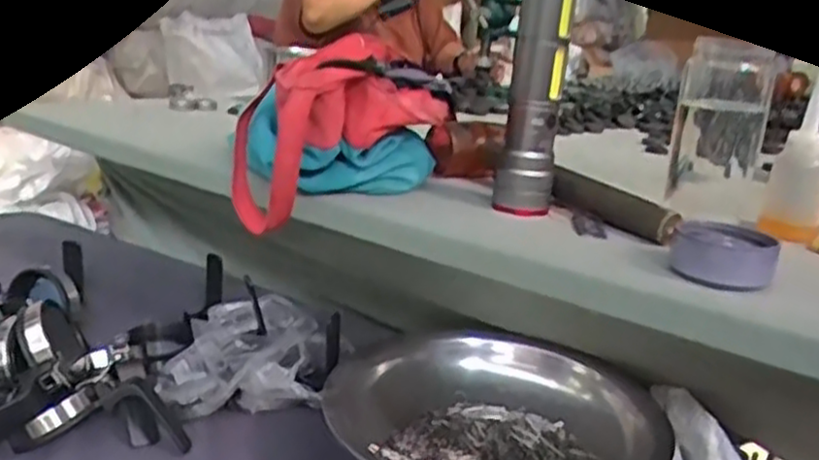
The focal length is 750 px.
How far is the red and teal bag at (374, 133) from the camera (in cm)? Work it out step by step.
Endpoints: (232, 165), (451, 99)
True size ≈ 20.2 cm
Size in the image = √((451 - 232)² + (165 - 99)²) = 229 px
Distance = focal length · true size / size in the image = 750 · 20.2 / 229 = 66.2 cm
